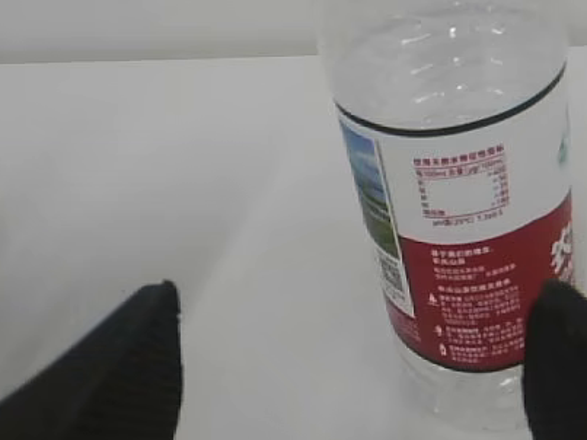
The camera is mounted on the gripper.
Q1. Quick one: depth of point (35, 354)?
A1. The depth is 33.0cm.

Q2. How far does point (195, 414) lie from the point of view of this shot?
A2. It's about 28.1cm away.

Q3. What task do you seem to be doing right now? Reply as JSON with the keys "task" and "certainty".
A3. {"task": "possibly reaching for an object to grasp it", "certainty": "low"}

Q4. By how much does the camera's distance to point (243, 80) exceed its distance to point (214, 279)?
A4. That's about 13.5cm.

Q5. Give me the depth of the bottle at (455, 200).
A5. Maybe 17.8cm.

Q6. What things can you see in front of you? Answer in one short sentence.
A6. I see a clear plastic bottle with a red and white label on a pale surface, plus dark, blurry gripper fingers at the edges.

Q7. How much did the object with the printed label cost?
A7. I can't tell its price from this photo.

